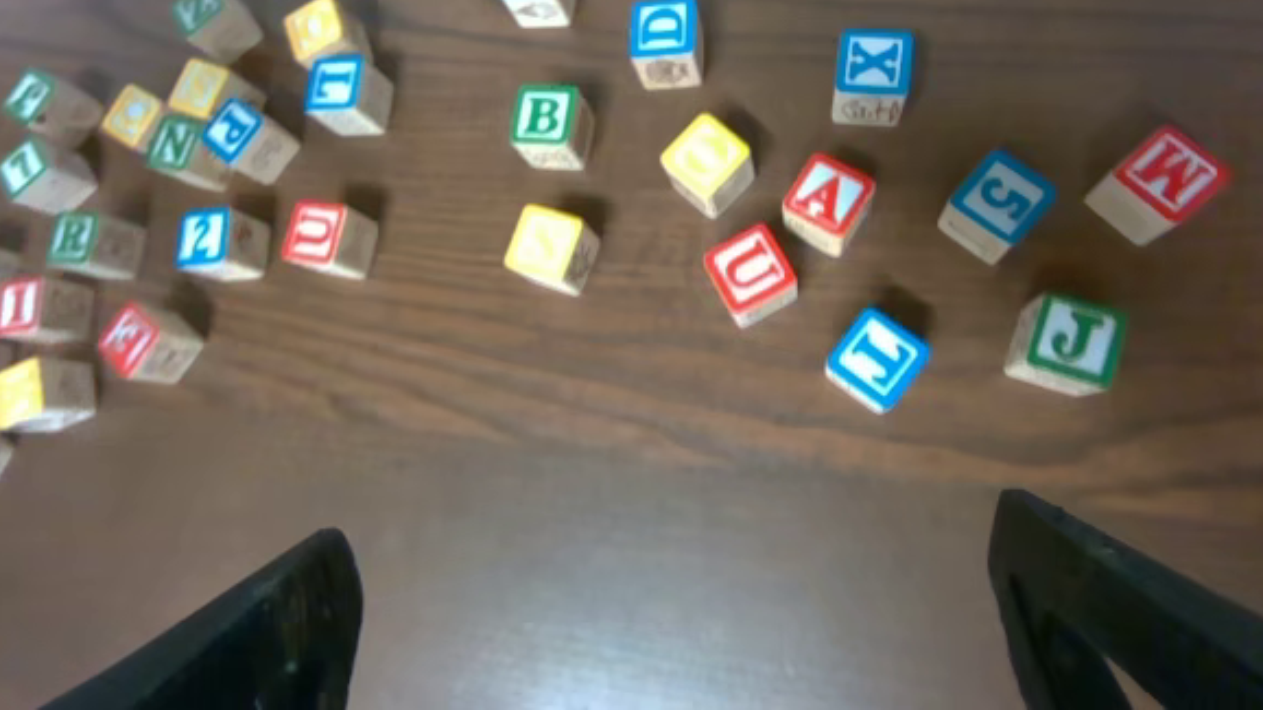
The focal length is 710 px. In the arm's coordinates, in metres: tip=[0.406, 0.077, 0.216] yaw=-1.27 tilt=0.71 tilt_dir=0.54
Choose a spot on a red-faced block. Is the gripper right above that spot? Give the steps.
Red-faced block: at (748, 265)
Going straight down, the gripper lands at: (757, 524)
Error right in the image ≈ 0.002 m
Error up in the image ≈ 0.105 m
Image right, in the arm's axes = (cos(yaw), sin(yaw)) = (cos(-1.27), sin(-1.27)) = (0.296, -0.955)
Image up, in the arm's axes = (-sin(yaw), cos(yaw)) = (0.955, 0.296)
Move = error right * image right + error up * image up = 0.002 * (0.296, -0.955) + 0.105 * (0.955, 0.296) = (0.101, 0.029) m
Target = tip + move = (0.406, 0.077) + (0.101, 0.029) = (0.507, 0.106) m
Length of the move = sqrt(0.101^2 + 0.029^2) = 0.105 m
Lined up (within 0.02 m)? 0.105 >= 0.02, so no
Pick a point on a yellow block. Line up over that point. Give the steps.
Yellow block: at (549, 232)
Going straight down, the gripper lands at: (757, 524)
Error right in the image ≈ -0.086 m
Error up in the image ≈ 0.126 m
Image right, in the arm's axes = (cos(yaw), sin(yaw)) = (cos(-1.27), sin(-1.27)) = (0.296, -0.955)
Image up, in the arm's axes = (-sin(yaw), cos(yaw)) = (0.955, 0.296)
Move = error right * image right + error up * image up = -0.086 * (0.296, -0.955) + 0.126 * (0.955, 0.296) = (0.095, 0.119) m
Target = tip + move = (0.406, 0.077) + (0.095, 0.119) = (0.501, 0.196) m
Length of the move = sqrt(0.095^2 + 0.119^2) = 0.152 m
Already lined up (within 0.02 m)? 0.152 >= 0.02, so no
